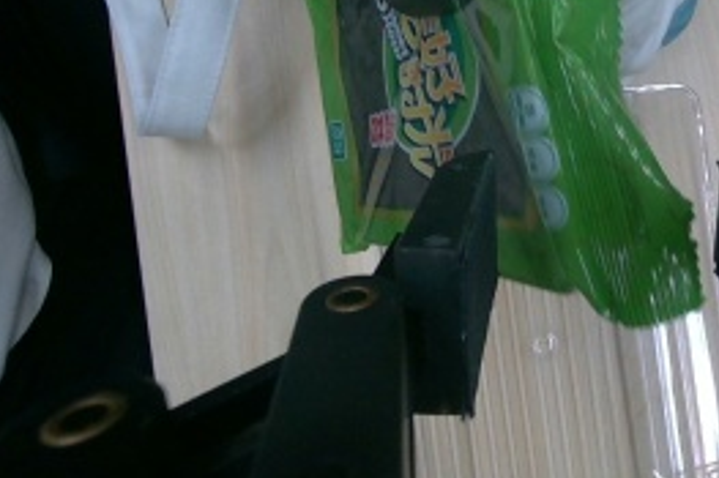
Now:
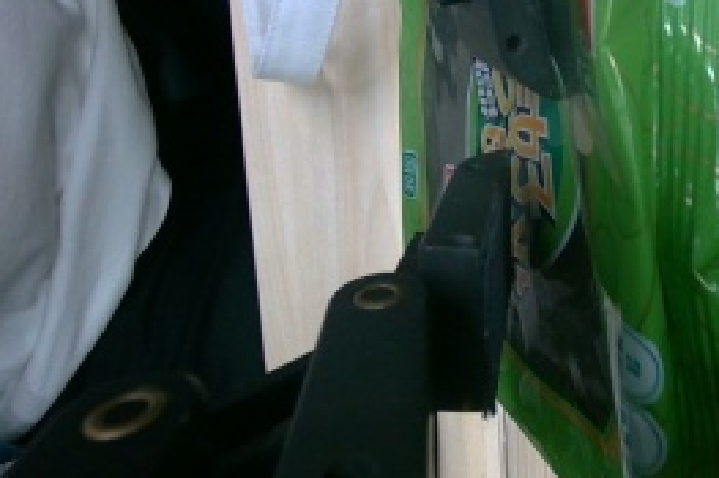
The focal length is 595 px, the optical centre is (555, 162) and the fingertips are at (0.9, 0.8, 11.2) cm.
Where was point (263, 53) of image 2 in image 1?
[150, 112]
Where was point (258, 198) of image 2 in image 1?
[150, 261]
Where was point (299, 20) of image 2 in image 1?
[184, 80]
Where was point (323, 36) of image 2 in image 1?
[209, 94]
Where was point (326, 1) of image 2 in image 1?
[211, 62]
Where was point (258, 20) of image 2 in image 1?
[143, 84]
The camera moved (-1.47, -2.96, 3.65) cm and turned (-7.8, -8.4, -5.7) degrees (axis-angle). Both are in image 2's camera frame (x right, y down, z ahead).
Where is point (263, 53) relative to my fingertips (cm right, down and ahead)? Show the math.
Same point in image 1: (150, 112)
Lens distortion: small
Without the rotation = (150, 112) rotated by (7.8, 8.4, 5.7) degrees = (269, 3)
Disparity in y = 3 - 53 = -50 px
Pixels from centre = 3 - 162 = -159 px
Depth = (focal length * move down - pixels from centre * move ahead) / disparity = (595 * (-2.96) - (-159) * 3.65) / (-50) = (-1761.2 - (-580.35)) / (-50) = -1180.85 / (-50) = 23.6 cm
Right of the camera = (x - centre x) * depth / focal length = (263 - 555) * 23.6 / 595 = -11.6 cm
Down from the camera = (y - centre y) * depth / focal length = (53 - 162) * 23.6 / 595 = -4.3 cm
Offset = (right, down, depth) - fingertips = (-11.6, -4.3, 23.6) - (0.9, 0.8, 11.2) = (-12.5, -5.1, 12.4) cm
Between the fingers? no
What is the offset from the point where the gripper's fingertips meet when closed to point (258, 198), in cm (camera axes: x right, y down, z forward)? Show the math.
Same point in image 1: (150, 261)
Lens distortion: small
Without the rotation = (150, 261) rotated by (7.8, 8.4, 5.7) degrees = (266, 142)
Disparity in y = 142 - 198 = -56 px
Pixels from centre = 142 - 162 = -20 px
Depth = (focal length * move down - pixels from centre * move ahead) / disparity = (595 * (-2.96) - (-20) * 3.65) / (-56) = (-1761.2 - (-73)) / (-56) = -1688.2 / (-56) = 30.1 cm
Right of the camera = (x - centre x) * depth / focal length = (258 - 555) * 30.1 / 595 = -15.0 cm
Down from the camera = (y - centre y) * depth / focal length = (198 - 162) * 30.1 / 595 = 1.8 cm
Offset = (right, down, depth) - fingertips = (-15.0, 1.8, 30.1) - (0.9, 0.8, 11.2) = (-15.9, 1.0, 18.9) cm
Between the fingers? no
